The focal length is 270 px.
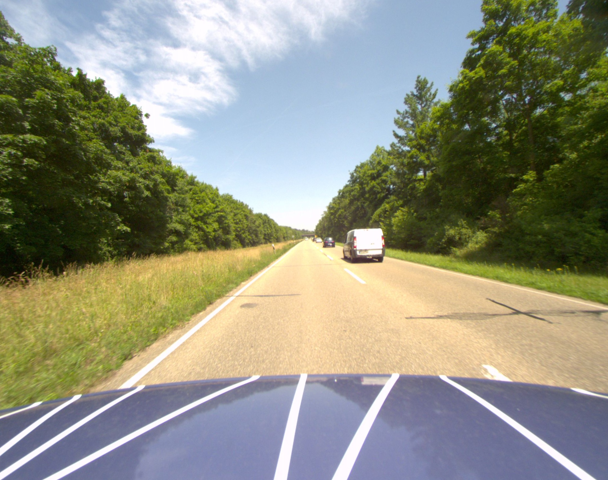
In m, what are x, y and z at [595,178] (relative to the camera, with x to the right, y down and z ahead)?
(11.38, -2.39, 10.56)

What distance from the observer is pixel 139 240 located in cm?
2481

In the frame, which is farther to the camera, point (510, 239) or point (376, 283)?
point (510, 239)

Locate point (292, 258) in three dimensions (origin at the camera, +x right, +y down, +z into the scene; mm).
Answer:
(-970, 1495, 22135)

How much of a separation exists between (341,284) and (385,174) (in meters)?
34.9

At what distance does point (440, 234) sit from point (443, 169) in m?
4.85

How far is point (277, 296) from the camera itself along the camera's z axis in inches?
307

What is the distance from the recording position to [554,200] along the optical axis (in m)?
14.1

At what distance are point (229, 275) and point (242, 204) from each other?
218 feet

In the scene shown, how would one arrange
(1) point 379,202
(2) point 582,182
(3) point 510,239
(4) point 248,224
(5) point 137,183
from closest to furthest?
(2) point 582,182 → (3) point 510,239 → (5) point 137,183 → (1) point 379,202 → (4) point 248,224

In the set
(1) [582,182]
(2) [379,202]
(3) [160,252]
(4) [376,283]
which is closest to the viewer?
(4) [376,283]

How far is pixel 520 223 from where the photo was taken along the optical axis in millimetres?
11866

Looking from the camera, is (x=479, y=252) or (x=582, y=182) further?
(x=479, y=252)

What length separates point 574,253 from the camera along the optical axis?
10508 mm

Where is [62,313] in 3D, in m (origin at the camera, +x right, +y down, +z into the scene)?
(-4.35, 1.32, 4.87)

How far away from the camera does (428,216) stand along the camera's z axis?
76.6ft

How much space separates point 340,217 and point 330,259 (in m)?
55.3

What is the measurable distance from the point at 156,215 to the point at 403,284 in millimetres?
23518

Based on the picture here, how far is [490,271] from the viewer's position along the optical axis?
9.47 metres

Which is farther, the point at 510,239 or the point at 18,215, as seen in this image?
the point at 510,239

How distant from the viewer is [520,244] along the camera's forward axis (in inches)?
539

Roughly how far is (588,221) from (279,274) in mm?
11990

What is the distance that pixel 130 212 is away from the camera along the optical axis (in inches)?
907
